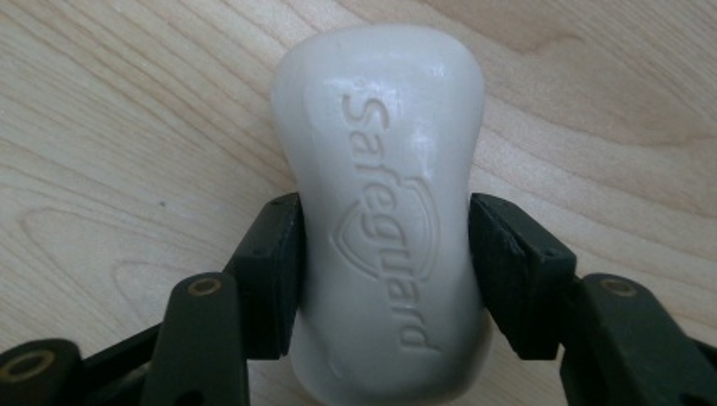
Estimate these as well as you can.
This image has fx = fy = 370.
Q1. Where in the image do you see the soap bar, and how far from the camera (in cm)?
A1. (384, 203), 7.2 cm

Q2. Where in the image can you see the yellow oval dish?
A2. I don't see the yellow oval dish anywhere in the frame.

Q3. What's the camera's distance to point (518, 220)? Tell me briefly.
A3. Somewhere near 7.7 cm.

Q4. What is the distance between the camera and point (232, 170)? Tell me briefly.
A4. Close to 10.6 cm.

